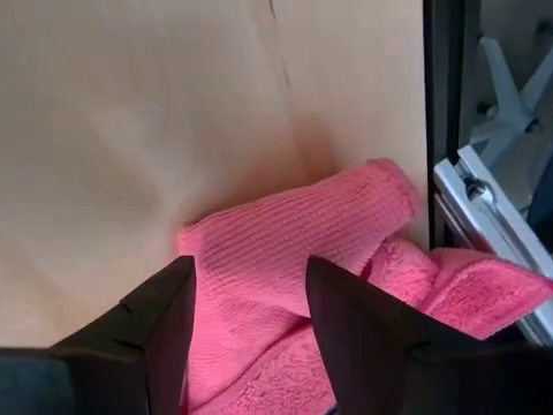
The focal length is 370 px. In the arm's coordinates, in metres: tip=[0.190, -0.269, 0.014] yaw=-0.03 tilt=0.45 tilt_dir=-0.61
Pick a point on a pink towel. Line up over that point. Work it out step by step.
Pink towel: at (254, 271)
Spot straight below the gripper: (246, 261)
Offset right in the picture ≈ 0.002 m
Offset up in the picture ≈ -0.004 m
Picture right, in the arm's axes = (cos(yaw), sin(yaw)) = (cos(-0.03), sin(-0.03)) = (1.000, -0.030)
Picture up, in the arm's axes = (-sin(yaw), cos(yaw)) = (0.030, 1.000)
Move = offset right × picture right + offset up × picture up = 0.002 × (1.000, -0.030) + (-0.004) × (0.030, 1.000) = (0.002, -0.004) m
Target = tip + move = (0.190, -0.269) + (0.002, -0.004) = (0.192, -0.273) m
Distance to move = √(0.002² + (-0.004)²) = 0.004 m
Already lined up (within 0.02 m)? 0.004 < 0.02, so yes
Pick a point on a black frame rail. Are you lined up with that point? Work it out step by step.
Black frame rail: at (444, 115)
Spot straight below the gripper: (246, 261)
Offset right in the picture ≈ 0.091 m
Offset up in the picture ≈ 0.028 m
Picture right, in the arm's axes = (cos(yaw), sin(yaw)) = (cos(-0.03), sin(-0.03)) = (1.000, -0.030)
Picture up, in the arm's axes = (-sin(yaw), cos(yaw)) = (0.030, 1.000)
Move = offset right × picture right + offset up × picture up = 0.091 × (1.000, -0.030) + 0.028 × (0.030, 1.000) = (0.092, 0.025) m
Target = tip + move = (0.190, -0.269) + (0.092, 0.025) = (0.282, -0.244) m
Distance to move = √(0.092² + 0.025²) = 0.095 m
Lined up (within 0.02 m)? 0.095 ≥ 0.02, so no
